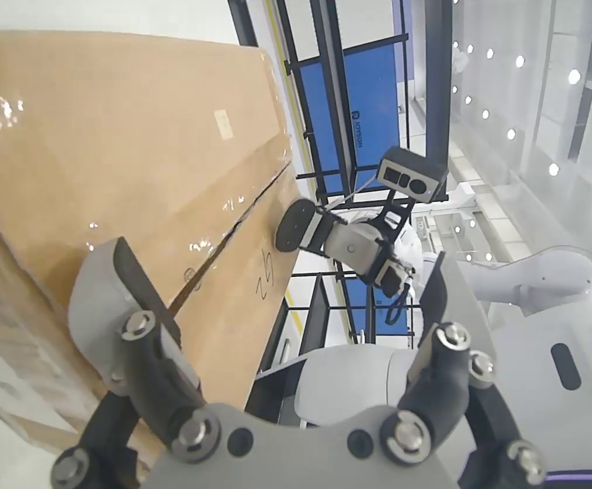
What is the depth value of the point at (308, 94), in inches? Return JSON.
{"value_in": 109.1}
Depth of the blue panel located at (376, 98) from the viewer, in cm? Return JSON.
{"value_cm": 267.8}
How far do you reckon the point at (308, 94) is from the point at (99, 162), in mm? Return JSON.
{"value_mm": 3045}
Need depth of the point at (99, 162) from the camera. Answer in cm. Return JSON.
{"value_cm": 10.6}
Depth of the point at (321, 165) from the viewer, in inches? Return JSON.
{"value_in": 128.5}
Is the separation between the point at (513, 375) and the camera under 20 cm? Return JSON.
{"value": false}
